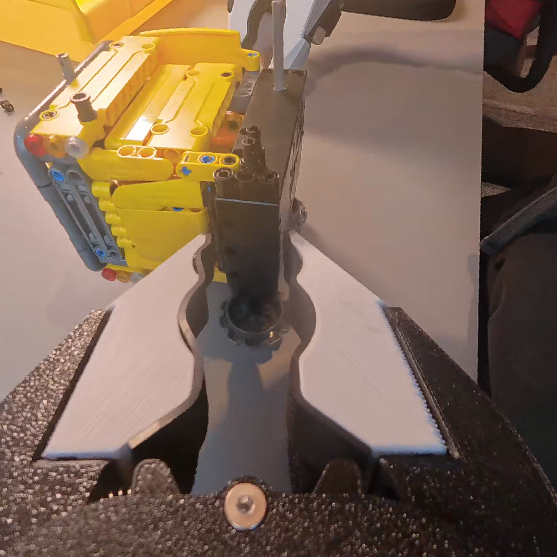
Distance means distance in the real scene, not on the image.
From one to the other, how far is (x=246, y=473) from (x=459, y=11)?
1.847 feet

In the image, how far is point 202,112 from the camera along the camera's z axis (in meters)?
0.146

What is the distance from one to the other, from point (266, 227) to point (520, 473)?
0.092 meters

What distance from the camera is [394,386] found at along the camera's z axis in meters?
0.077

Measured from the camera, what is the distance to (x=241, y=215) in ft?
0.408

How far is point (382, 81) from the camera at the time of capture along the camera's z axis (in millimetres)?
367

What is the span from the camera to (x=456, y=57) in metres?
0.400

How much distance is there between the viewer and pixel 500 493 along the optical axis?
0.060 metres

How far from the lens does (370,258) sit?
249 millimetres

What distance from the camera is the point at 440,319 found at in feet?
0.750

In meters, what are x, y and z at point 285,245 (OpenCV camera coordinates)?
(0.002, -0.012, 0.139)

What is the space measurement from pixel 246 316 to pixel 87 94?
10.4cm

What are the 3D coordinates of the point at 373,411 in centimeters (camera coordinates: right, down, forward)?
(1.8, 2.5, 7.1)

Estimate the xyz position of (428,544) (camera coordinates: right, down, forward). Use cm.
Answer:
(1.9, 3.5, 5.0)

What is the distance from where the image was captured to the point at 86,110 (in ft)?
0.416
